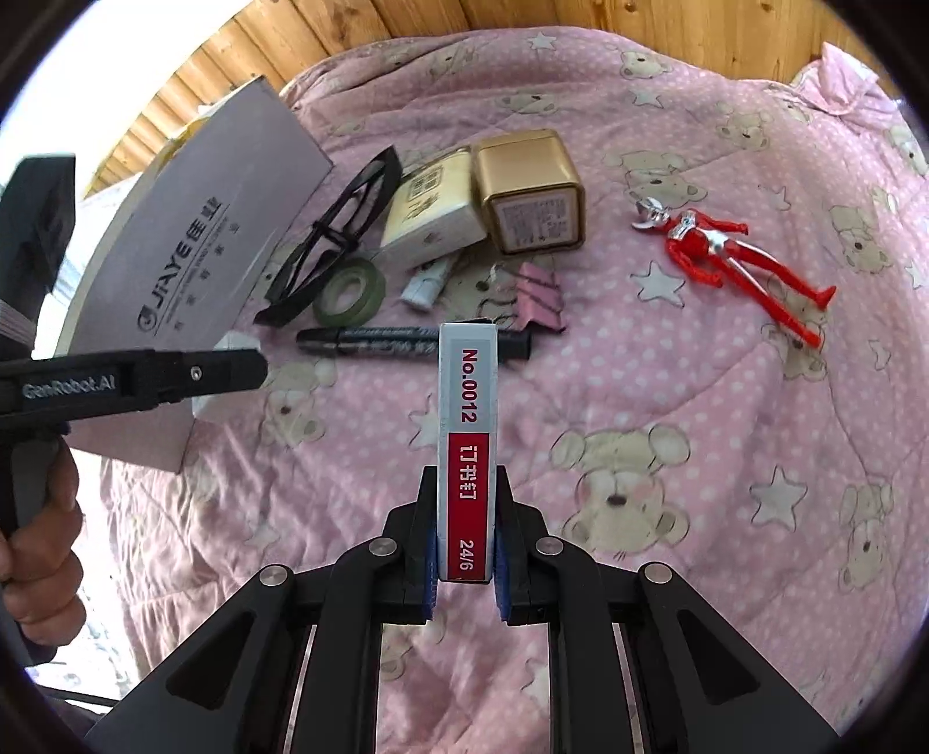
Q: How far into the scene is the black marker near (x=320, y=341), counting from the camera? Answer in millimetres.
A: 192
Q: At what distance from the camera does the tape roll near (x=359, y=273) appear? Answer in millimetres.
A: 204
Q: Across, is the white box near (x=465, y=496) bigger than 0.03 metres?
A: No
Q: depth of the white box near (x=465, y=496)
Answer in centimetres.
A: 8
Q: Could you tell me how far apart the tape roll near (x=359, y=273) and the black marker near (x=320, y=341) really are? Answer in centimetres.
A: 5
